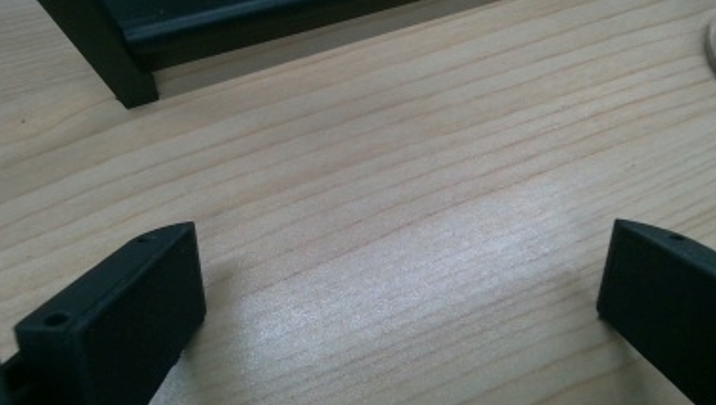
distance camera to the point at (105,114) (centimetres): 9
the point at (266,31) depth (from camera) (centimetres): 9
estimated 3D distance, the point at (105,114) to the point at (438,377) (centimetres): 8
